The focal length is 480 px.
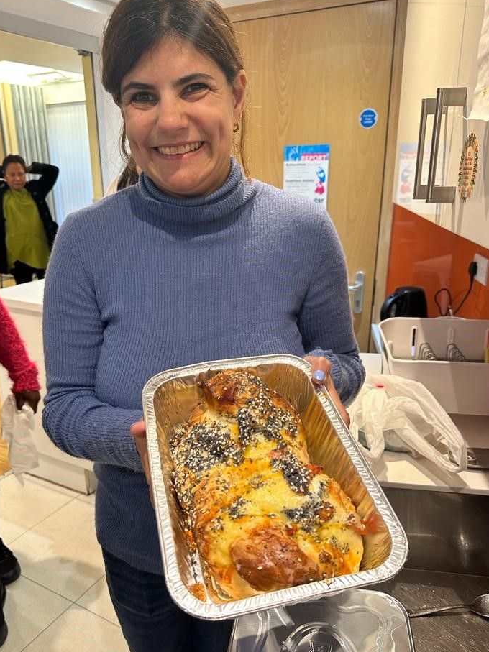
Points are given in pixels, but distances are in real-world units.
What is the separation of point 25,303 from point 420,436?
164 cm

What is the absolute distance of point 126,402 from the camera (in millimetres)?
806

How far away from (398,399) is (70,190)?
4243 millimetres

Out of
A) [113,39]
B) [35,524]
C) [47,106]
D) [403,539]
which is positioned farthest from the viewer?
[47,106]

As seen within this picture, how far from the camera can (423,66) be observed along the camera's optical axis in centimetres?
133

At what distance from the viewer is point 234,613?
471 millimetres

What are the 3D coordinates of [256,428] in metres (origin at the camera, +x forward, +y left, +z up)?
(0.70, -0.02, -0.15)

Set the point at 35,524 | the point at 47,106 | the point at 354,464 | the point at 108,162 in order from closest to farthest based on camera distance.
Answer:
the point at 354,464 → the point at 35,524 → the point at 108,162 → the point at 47,106

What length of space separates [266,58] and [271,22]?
0.50 ft

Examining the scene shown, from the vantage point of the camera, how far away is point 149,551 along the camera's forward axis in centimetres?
85

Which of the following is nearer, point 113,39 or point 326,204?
point 113,39

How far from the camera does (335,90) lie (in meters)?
2.29

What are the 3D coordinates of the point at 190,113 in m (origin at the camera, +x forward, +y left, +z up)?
(0.78, 0.09, 0.34)

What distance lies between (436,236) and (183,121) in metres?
1.74

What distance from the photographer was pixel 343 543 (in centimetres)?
56

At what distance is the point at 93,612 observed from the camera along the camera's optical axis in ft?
5.60

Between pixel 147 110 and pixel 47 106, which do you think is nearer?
pixel 147 110

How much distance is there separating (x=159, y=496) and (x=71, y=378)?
0.33m

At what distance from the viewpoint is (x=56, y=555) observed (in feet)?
6.44

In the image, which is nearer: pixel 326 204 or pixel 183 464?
pixel 183 464

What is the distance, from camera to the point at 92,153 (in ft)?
10.6

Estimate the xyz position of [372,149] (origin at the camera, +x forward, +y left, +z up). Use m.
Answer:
(2.30, -0.60, 0.84)

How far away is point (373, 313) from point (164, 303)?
1.88 meters
